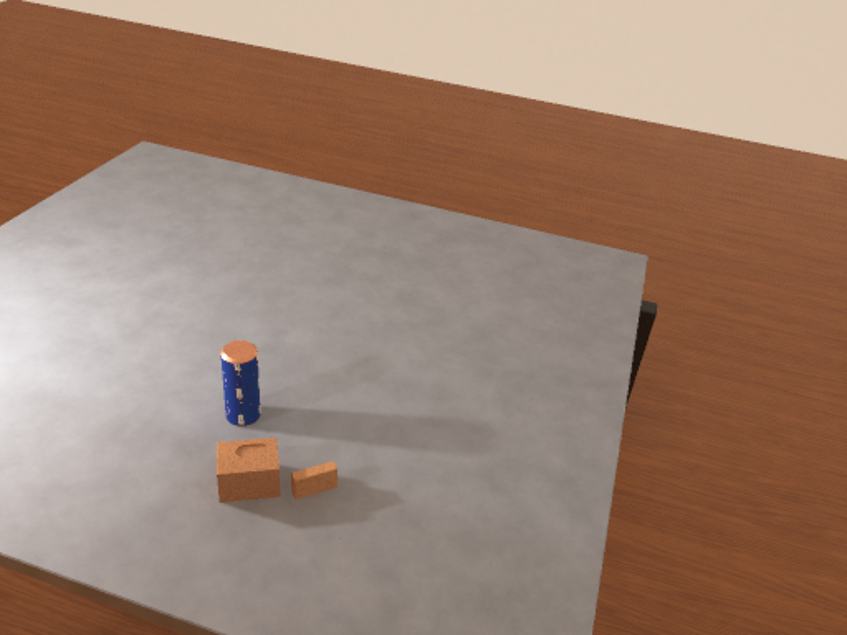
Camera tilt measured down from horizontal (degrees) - 36 deg
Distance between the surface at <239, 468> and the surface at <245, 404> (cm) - 14 cm
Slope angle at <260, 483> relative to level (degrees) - 90 deg
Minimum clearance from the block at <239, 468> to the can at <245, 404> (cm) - 8 cm
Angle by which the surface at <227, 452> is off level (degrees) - 1 deg
